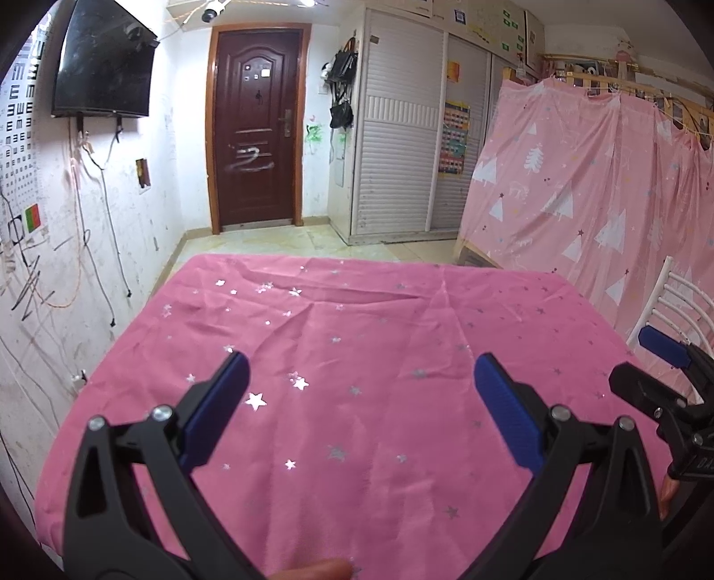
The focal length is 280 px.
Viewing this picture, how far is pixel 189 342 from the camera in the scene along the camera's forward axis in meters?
0.200

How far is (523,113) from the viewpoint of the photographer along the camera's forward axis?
131.5 centimetres

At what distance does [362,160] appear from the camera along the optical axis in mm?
1962

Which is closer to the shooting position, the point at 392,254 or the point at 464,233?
the point at 464,233

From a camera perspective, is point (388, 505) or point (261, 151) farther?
point (261, 151)

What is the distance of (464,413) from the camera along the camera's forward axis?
0.167m

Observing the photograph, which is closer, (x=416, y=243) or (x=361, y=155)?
(x=361, y=155)

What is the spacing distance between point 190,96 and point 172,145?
466mm

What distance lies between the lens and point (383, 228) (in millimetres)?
2351

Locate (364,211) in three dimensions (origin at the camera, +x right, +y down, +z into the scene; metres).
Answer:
(0.033, -0.578, 2.205)

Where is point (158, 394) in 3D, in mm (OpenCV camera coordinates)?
(-147, 82, 146)

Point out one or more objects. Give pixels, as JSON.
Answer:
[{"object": "white chair", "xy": [670, 304]}]

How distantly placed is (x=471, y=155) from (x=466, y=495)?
2.789 metres

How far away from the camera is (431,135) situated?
2038 millimetres

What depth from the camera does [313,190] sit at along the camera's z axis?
101.08 inches

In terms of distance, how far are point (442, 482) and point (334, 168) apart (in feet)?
8.092

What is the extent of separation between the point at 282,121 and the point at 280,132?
4.14 inches

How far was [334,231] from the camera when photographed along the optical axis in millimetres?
2583
